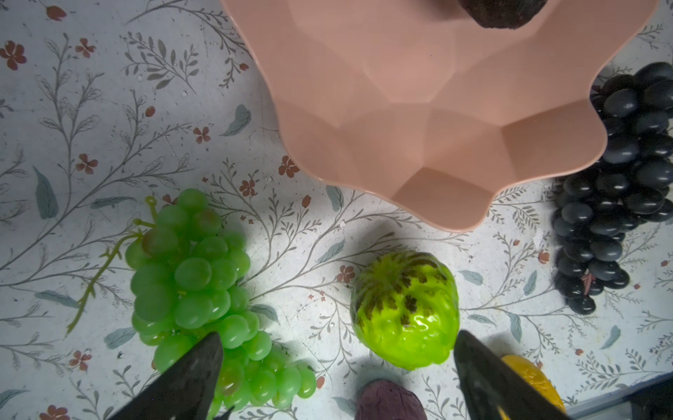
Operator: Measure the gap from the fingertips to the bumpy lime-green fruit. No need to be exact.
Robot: The fingertips are 0.06 metres from the bumpy lime-green fruit.
